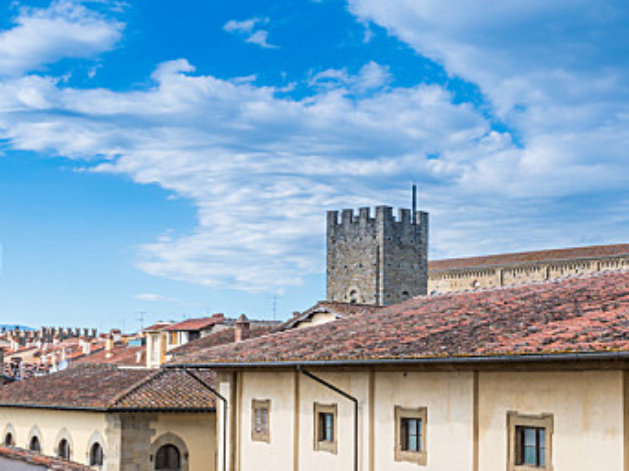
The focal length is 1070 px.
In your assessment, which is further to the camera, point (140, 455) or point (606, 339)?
point (140, 455)

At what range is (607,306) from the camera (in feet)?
49.8

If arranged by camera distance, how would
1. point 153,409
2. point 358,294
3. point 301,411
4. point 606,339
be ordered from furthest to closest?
point 358,294 → point 153,409 → point 301,411 → point 606,339

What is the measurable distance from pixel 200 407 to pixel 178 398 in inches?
36.4

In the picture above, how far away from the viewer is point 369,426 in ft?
59.4

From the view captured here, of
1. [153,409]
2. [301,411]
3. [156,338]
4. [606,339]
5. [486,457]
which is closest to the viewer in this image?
[606,339]

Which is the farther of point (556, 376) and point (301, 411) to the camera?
point (301, 411)

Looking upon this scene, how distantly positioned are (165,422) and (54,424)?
16.6 ft

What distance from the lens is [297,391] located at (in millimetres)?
20455

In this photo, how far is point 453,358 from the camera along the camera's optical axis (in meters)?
14.4

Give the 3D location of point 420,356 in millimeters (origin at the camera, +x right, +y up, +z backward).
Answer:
(1519, -1727, -15216)

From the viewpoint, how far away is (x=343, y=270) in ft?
230

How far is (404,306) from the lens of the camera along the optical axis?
23429 millimetres

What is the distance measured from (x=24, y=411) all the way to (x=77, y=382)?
1.89m

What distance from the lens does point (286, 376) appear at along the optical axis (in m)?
20.9

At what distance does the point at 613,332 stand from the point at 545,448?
2.18m

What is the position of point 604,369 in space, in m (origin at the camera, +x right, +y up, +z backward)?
(3.62, -1.67, -13.23)

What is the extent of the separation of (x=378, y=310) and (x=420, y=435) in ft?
30.2

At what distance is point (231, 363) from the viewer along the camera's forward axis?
2104 cm

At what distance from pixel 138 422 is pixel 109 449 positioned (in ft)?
3.57

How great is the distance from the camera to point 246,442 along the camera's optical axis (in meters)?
22.5

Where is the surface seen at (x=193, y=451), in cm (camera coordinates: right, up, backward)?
(-338, -607, -3024)

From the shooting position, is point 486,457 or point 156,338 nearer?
point 486,457
